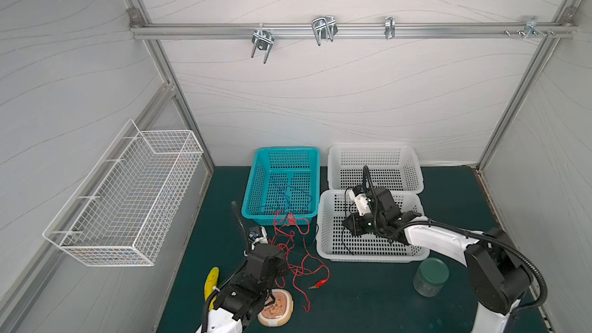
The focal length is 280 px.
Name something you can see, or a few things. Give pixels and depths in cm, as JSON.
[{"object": "blue cable in basket", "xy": [292, 197], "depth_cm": 113.4}, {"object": "clear jar green lid", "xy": [431, 276], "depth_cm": 81.5}]
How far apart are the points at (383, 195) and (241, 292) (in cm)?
40.1
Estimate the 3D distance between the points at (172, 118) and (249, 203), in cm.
39.4
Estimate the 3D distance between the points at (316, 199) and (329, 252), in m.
0.19
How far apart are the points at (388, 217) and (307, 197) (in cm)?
47.1
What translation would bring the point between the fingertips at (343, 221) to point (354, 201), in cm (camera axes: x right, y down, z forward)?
3.0, -6.9, -6.9
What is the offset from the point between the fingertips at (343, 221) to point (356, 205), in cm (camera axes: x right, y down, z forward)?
3.7, -5.7, -7.8
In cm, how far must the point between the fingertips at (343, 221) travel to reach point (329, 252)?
12.5
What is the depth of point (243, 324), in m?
0.56
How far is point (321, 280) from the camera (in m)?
0.88
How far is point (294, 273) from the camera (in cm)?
81.6
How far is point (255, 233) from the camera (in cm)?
71.4
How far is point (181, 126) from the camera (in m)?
1.07
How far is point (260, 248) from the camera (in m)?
0.63
